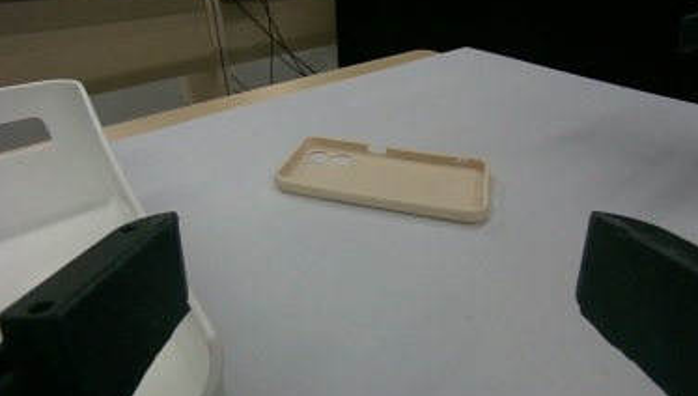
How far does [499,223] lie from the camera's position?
11.81 inches

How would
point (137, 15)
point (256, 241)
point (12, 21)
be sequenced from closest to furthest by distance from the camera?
point (256, 241), point (12, 21), point (137, 15)

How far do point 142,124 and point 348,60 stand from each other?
113.4cm

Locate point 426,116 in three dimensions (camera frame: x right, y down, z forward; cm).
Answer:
(8.9, -9.3, 46.3)

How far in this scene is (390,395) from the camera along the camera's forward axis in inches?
7.44

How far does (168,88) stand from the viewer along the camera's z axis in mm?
1985

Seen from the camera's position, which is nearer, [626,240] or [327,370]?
[626,240]

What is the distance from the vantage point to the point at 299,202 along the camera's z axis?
31.8cm

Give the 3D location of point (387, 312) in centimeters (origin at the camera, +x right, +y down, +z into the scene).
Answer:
(2.2, 6.5, 23.0)

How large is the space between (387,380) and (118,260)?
0.523 feet

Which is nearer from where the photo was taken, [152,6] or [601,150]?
[601,150]

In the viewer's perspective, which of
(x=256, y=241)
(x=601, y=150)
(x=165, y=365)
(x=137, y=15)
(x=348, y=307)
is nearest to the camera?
(x=165, y=365)

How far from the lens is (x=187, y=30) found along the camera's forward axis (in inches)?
61.13

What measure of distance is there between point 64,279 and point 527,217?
302 mm

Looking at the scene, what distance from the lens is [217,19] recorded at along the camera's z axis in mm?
1577

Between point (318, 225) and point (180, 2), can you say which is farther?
point (180, 2)

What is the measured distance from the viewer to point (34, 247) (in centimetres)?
27.4

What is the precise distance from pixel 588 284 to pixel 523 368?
14.0cm

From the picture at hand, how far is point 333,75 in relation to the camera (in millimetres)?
629

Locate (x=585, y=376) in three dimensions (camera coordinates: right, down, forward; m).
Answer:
(0.116, 0.088, 0.198)

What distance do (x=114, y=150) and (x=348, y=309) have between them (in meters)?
0.29

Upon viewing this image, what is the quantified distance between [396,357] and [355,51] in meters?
1.43

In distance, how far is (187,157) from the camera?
1.236 ft
